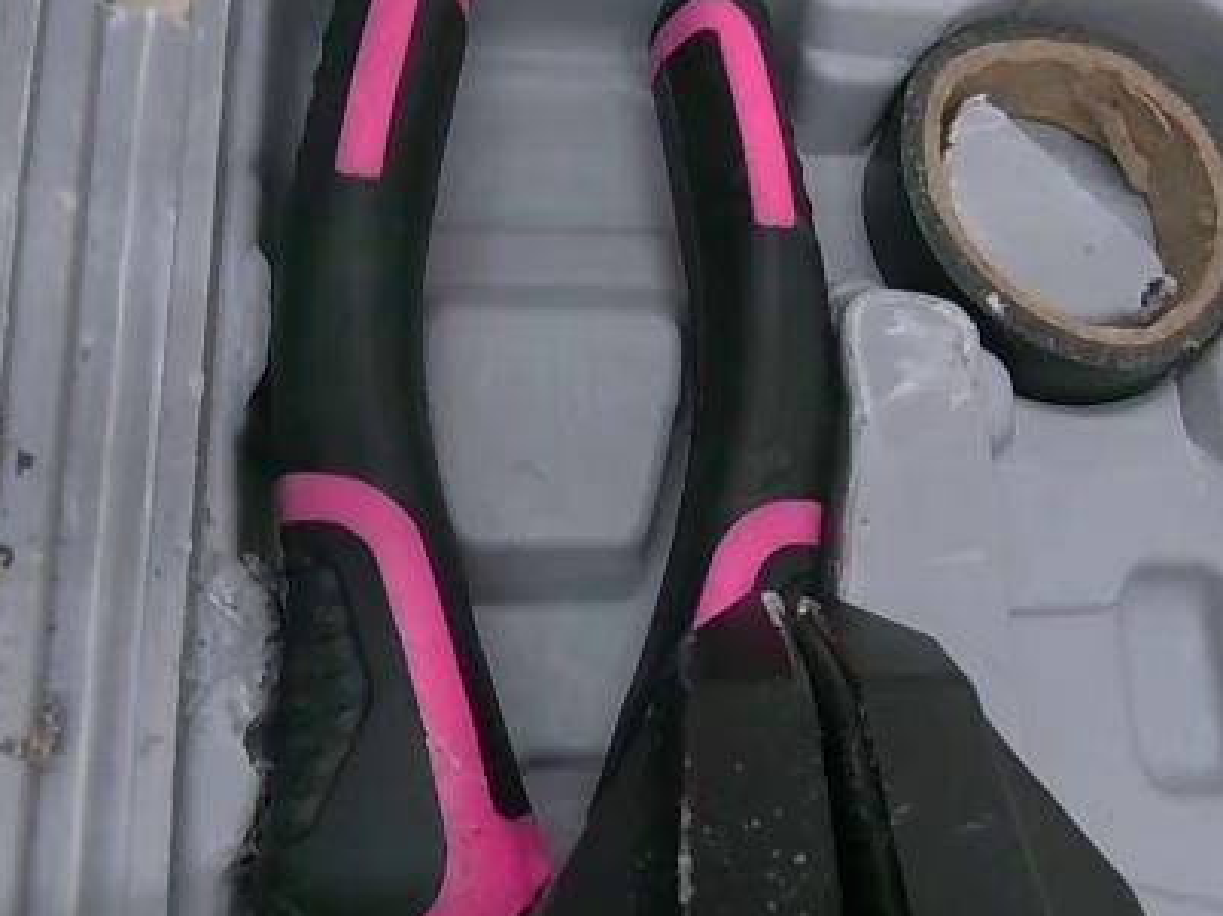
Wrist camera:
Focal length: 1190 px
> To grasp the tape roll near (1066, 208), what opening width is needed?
4.2 cm.
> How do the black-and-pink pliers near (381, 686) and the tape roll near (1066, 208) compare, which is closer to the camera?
The black-and-pink pliers.
